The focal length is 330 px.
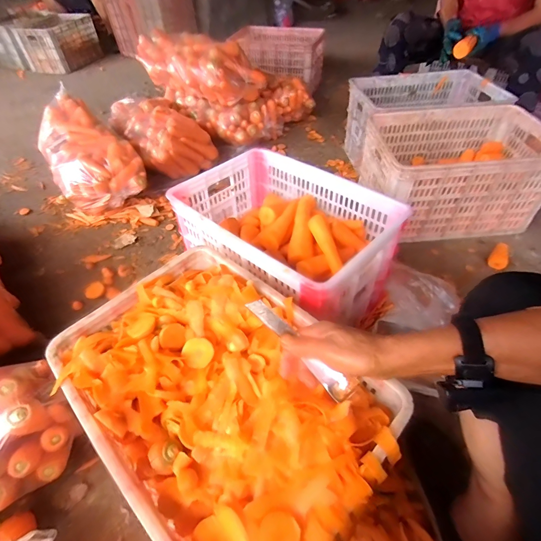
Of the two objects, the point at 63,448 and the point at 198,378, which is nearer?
the point at 198,378

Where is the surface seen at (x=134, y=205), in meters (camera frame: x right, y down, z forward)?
(-0.515, -0.244, 1.248)

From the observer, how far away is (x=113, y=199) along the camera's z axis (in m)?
1.15

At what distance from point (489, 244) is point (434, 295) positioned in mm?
448

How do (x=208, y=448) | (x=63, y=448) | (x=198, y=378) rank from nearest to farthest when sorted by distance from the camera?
(x=208, y=448) < (x=198, y=378) < (x=63, y=448)

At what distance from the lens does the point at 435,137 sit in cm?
119.7

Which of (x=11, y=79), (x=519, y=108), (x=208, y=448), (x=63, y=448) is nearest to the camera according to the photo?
(x=208, y=448)

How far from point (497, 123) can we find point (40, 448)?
1.65m

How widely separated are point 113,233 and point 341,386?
998mm

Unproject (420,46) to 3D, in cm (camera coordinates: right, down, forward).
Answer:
(64.7, -96.8, 143.3)

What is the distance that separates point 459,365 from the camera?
1.175 ft

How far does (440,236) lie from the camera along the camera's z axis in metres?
1.10

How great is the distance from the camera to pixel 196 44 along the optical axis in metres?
1.34

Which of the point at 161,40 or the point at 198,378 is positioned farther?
the point at 161,40

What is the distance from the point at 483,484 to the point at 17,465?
727mm

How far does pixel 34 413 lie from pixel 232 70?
130.9 cm

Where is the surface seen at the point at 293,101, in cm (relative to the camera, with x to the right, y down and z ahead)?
(10.3, -77.1, 150.9)

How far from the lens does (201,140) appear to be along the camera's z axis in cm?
133.8

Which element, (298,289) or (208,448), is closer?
(208,448)

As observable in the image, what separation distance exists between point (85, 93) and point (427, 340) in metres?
2.41

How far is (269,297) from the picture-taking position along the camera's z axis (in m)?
0.62

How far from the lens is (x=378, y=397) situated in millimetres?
537

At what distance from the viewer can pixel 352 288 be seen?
0.69 m
